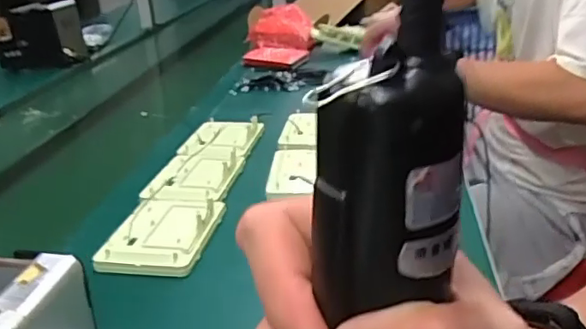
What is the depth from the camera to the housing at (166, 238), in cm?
60.7
